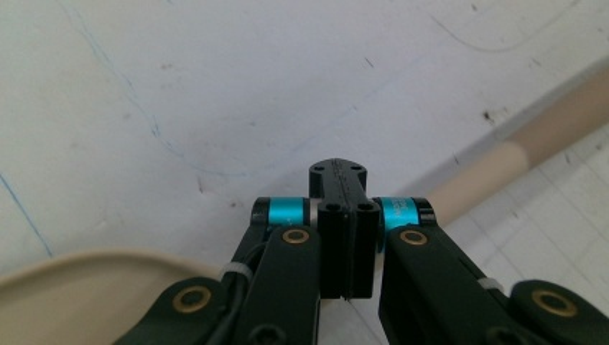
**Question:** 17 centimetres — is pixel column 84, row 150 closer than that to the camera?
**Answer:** yes

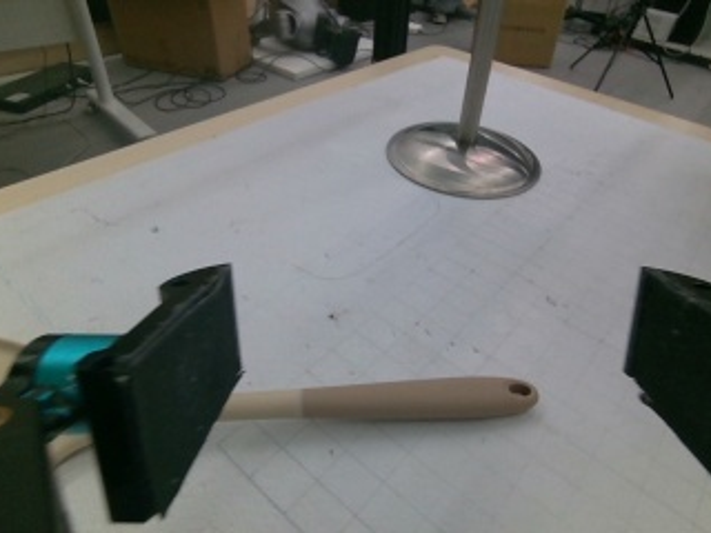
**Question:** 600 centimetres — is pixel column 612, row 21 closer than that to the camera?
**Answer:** yes

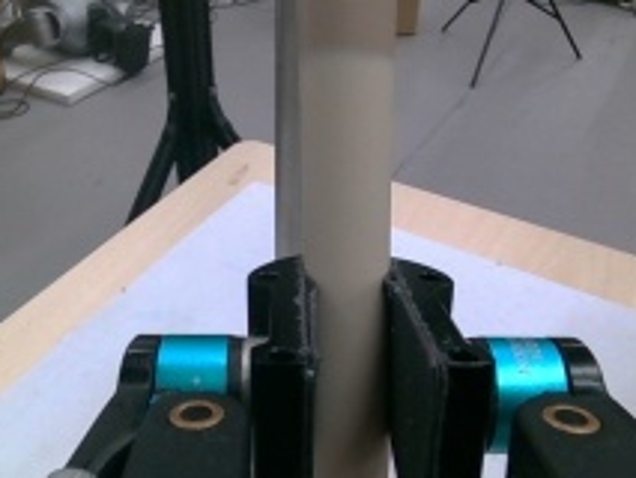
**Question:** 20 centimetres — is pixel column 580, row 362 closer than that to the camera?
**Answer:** yes

